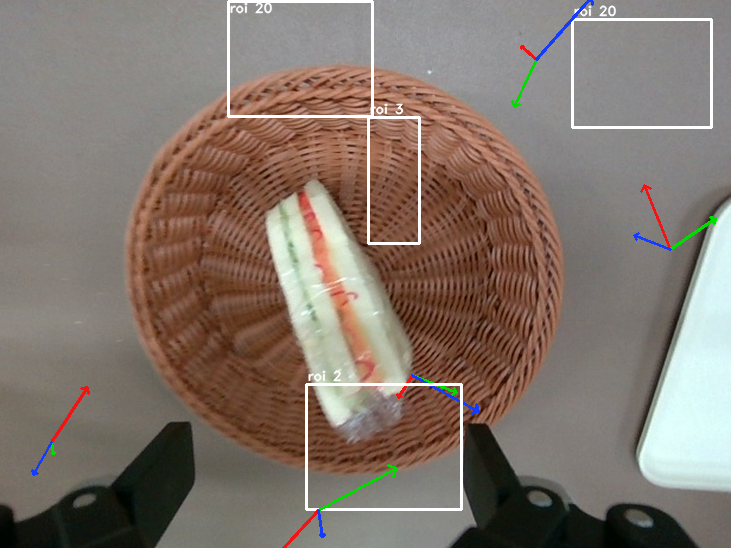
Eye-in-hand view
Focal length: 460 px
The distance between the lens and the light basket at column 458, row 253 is 34 centimetres.
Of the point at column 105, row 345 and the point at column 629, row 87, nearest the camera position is the point at column 629, row 87.
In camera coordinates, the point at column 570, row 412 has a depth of 39 centimetres.
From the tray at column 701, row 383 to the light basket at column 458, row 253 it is 24 centimetres.
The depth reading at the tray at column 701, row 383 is 38 centimetres.
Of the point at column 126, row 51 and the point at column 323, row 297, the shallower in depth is the point at column 323, row 297.
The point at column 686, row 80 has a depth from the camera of 31 centimetres.
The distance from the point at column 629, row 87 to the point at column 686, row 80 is 4 centimetres.
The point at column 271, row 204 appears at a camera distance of 33 centimetres.
